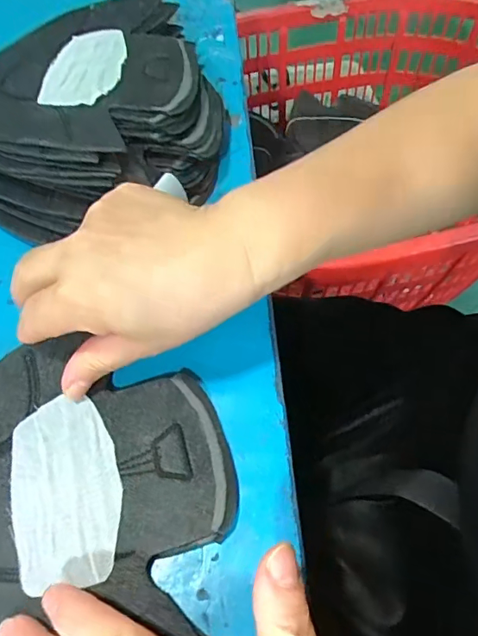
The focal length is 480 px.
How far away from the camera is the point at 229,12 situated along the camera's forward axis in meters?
0.457

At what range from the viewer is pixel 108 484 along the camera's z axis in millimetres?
240

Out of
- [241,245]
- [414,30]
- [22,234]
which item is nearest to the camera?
[241,245]

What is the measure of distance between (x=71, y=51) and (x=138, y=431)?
0.893 feet

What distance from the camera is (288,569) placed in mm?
186

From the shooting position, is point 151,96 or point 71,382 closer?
point 71,382

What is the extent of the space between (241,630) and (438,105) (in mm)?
276

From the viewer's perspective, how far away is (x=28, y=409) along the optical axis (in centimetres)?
26.2

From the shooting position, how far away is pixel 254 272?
22.6 cm

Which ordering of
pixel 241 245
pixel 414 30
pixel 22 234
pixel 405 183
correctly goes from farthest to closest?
1. pixel 414 30
2. pixel 22 234
3. pixel 405 183
4. pixel 241 245

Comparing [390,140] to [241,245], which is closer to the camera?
[241,245]

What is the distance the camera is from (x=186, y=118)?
32.3 centimetres

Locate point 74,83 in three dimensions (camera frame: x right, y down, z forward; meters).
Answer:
(-0.110, -0.157, 0.320)

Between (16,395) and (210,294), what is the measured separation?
129 mm

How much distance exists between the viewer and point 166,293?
217 mm

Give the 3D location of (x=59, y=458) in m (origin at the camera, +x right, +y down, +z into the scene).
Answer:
(-0.093, 0.072, 0.248)

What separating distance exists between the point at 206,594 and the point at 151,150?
26.6 cm

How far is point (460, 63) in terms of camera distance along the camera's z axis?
75.3 centimetres

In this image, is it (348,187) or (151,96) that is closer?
(348,187)

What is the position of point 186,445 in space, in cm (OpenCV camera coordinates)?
(-2.7, 6.7, 25.1)

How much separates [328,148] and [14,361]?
0.689 feet

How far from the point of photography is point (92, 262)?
0.703ft

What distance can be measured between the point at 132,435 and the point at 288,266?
12.0cm
